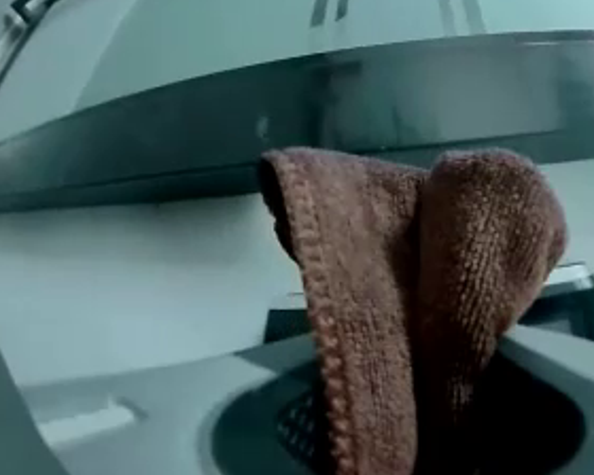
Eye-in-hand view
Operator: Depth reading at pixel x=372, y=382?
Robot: About 7.3 cm.
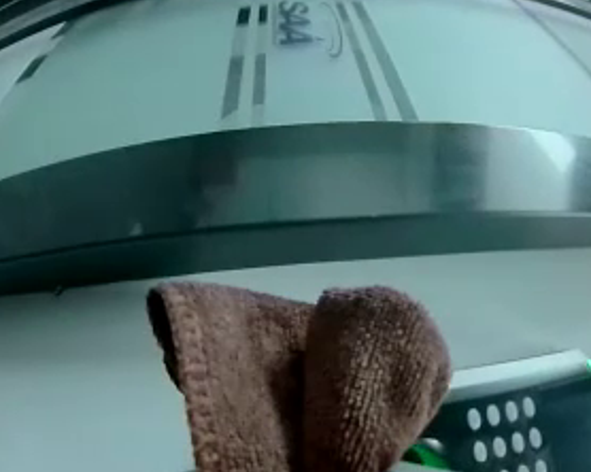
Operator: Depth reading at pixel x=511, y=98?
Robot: About 38.4 cm.
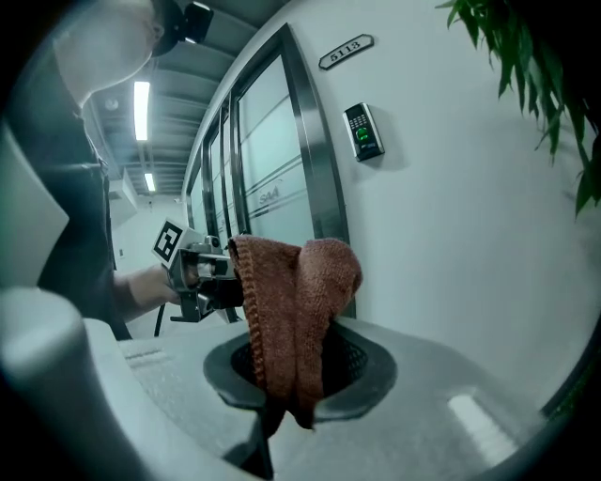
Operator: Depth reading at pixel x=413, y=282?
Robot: About 34.6 cm.
